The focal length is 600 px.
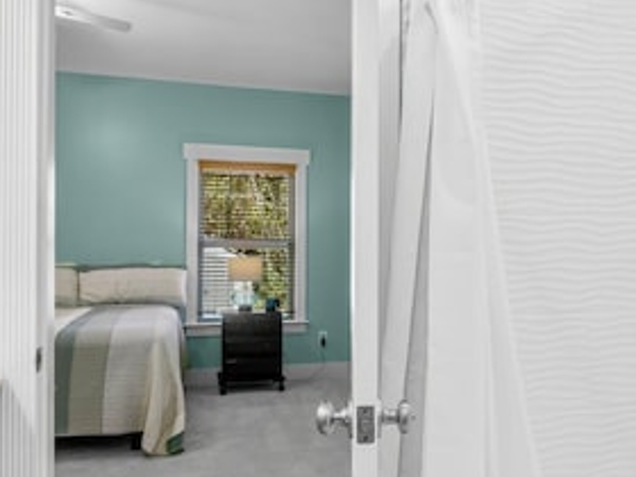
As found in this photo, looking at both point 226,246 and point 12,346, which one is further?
point 226,246

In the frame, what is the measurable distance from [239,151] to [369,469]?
4.88 m

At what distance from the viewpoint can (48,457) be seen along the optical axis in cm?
161

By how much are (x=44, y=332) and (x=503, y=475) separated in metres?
1.21

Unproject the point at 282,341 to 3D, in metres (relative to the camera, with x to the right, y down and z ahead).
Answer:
(-0.27, 0.92, 5.38)

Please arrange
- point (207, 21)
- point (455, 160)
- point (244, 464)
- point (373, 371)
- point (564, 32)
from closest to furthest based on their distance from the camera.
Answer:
point (373, 371) < point (455, 160) < point (564, 32) < point (244, 464) < point (207, 21)

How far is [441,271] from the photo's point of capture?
1.39 m

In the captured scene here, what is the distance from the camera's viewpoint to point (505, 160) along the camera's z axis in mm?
1695

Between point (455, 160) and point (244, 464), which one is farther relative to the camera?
point (244, 464)

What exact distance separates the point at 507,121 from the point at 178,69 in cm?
406

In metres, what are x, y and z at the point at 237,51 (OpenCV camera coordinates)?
(-0.56, -1.39, 4.68)

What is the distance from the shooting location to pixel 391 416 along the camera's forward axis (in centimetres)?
107

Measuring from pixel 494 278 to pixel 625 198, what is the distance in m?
0.64

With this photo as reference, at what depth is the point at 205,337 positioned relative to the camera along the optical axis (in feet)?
18.4

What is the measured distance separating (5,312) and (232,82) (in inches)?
171

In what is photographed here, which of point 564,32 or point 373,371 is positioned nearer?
point 373,371

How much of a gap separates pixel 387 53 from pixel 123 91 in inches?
172

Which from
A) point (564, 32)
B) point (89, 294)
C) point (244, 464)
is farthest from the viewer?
point (89, 294)

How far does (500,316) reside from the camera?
56.7 inches

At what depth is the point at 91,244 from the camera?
550cm

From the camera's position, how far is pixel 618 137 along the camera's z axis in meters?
1.76

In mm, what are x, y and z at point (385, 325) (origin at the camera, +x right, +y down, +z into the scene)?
(183, 227, 1534)

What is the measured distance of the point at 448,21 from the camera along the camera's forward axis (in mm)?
1440
